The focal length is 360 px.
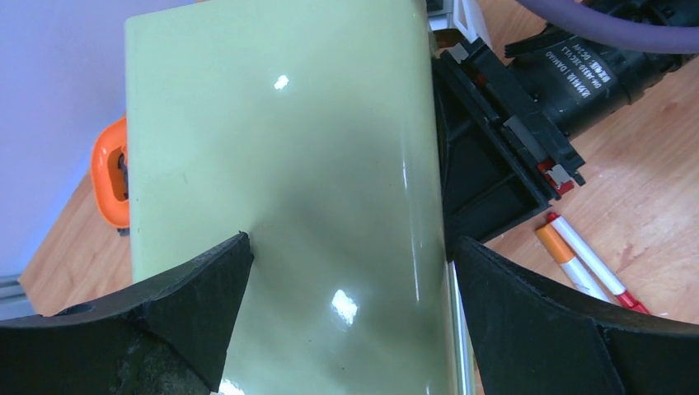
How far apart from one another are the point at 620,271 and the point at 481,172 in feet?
0.509

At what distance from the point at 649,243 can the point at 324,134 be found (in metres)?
0.259

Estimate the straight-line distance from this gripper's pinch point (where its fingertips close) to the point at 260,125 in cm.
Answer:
6.3

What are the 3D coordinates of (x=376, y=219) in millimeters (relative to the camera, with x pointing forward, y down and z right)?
(138, 7, 8)

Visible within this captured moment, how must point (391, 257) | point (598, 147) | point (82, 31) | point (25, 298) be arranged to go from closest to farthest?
point (391, 257) < point (598, 147) < point (82, 31) < point (25, 298)

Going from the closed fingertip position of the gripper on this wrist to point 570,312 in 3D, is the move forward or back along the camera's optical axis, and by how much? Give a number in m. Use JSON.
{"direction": "back", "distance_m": 0.075}

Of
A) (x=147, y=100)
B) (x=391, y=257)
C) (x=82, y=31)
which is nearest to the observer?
(x=391, y=257)

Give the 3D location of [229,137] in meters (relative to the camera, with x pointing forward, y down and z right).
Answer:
(0.154, -0.028, -0.055)

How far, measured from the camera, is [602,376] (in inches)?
2.46

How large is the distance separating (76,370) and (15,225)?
0.599 meters

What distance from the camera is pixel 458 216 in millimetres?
211

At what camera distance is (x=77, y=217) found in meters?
0.494

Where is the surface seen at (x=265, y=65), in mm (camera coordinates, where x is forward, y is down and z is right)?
(151, -58, -39)

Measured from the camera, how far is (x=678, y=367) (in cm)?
5.1

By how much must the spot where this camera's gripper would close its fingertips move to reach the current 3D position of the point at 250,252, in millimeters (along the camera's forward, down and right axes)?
(0, 4, -43)

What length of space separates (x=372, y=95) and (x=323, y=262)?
0.226 feet

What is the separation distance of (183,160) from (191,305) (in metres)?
0.087

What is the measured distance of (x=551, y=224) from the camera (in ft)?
0.897

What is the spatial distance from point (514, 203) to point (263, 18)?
0.511ft

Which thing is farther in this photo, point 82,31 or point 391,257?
point 82,31

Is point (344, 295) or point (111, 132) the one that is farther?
point (111, 132)

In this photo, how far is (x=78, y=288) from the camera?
49.0 centimetres

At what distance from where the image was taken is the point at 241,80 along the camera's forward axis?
6.04 inches

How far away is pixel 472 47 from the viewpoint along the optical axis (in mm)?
181

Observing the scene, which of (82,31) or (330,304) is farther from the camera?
(82,31)

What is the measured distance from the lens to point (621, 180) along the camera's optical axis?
0.263 m

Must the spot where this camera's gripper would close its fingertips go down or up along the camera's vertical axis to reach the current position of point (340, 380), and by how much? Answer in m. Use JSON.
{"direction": "down", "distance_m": 0.053}
